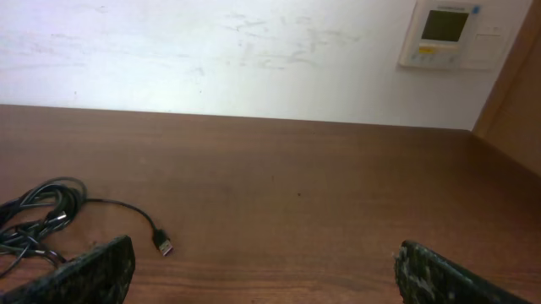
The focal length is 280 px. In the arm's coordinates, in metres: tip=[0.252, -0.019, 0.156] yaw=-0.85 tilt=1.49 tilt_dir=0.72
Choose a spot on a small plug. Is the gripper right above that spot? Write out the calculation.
Small plug: at (162, 241)
Going straight down, the gripper lands: below the image
Offset right in the image ≈ -0.104 m
Offset up in the image ≈ 0.143 m
Image right, in the arm's axes = (cos(yaw), sin(yaw)) = (cos(-0.85), sin(-0.85)) = (0.660, -0.751)
Image up, in the arm's axes = (-sin(yaw), cos(yaw)) = (0.751, 0.660)
Move = offset right × image right + offset up × image up = -0.104 × (0.660, -0.751) + 0.143 × (0.751, 0.660) = (0.039, 0.172) m
Target = tip + move = (0.252, -0.019) + (0.039, 0.172) = (0.291, 0.153) m
Distance to move = √(0.039² + 0.172²) = 0.176 m
Lined up (within 0.02 m)? 0.176 ≥ 0.02, so no
